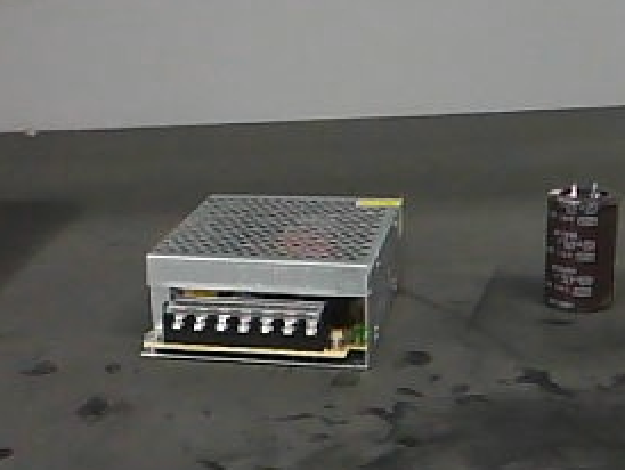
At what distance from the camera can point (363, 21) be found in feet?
3.125

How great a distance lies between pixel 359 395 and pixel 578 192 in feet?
0.507

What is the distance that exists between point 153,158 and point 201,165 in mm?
44

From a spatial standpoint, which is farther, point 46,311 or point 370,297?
point 46,311

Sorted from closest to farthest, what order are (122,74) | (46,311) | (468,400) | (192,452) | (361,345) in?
1. (192,452)
2. (468,400)
3. (361,345)
4. (46,311)
5. (122,74)

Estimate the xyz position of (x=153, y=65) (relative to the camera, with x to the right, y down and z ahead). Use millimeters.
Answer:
(-133, -143, 953)

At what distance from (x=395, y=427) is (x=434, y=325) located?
10.4 cm

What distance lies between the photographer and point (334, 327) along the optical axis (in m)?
0.455

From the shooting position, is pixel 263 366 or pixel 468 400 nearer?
pixel 468 400

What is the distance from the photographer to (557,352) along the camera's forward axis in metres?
0.466

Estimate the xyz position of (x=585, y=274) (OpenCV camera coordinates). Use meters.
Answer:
(0.120, 0.018, 0.504)

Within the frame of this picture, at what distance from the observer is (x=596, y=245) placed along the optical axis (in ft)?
1.639

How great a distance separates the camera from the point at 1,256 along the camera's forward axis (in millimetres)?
617

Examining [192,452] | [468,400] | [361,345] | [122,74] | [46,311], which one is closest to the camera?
[192,452]

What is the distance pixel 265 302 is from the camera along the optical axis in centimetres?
46.0

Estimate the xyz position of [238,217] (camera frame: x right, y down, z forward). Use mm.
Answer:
(-35, -8, 530)

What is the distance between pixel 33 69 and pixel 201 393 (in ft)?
1.923

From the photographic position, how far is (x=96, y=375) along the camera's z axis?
45.1 centimetres

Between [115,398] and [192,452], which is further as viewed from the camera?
[115,398]

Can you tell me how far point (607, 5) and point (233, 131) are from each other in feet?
1.070

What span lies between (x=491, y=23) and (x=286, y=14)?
17.1cm

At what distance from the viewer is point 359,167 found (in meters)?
0.796

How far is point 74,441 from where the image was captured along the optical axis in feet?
1.293
